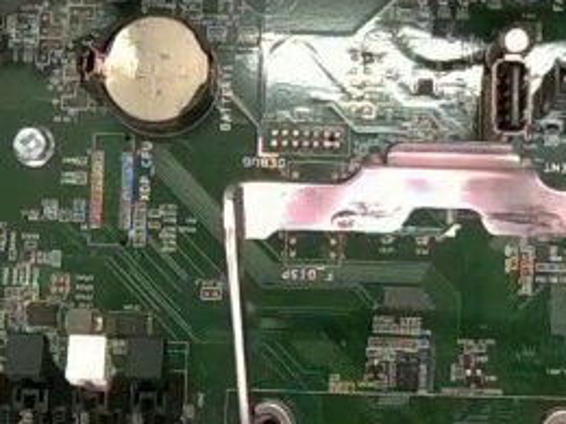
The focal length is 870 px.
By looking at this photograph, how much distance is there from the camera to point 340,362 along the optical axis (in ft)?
0.527

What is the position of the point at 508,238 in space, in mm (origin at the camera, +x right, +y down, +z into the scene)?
(43, 5, 161)

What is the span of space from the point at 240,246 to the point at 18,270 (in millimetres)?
43

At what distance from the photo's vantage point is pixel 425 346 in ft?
0.524

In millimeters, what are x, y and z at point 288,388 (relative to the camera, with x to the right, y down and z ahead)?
(1, 33, 161)

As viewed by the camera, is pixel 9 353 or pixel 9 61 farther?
pixel 9 61

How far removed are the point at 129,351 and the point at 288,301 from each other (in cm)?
3.2

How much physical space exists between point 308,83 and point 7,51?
2.29 inches

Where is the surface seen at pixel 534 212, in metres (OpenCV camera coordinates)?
(0.047, 0.000, 0.159)

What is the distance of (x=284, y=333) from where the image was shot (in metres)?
0.162

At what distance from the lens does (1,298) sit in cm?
16.7

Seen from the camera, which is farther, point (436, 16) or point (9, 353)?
point (436, 16)

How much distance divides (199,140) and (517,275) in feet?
0.215

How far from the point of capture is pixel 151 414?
0.521 ft

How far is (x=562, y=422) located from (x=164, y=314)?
7.8 centimetres

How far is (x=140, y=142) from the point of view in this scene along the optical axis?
170 millimetres

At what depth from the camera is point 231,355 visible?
0.162m

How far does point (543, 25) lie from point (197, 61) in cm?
6.7

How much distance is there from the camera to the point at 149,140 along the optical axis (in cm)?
17.0

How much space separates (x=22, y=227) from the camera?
16.9 centimetres
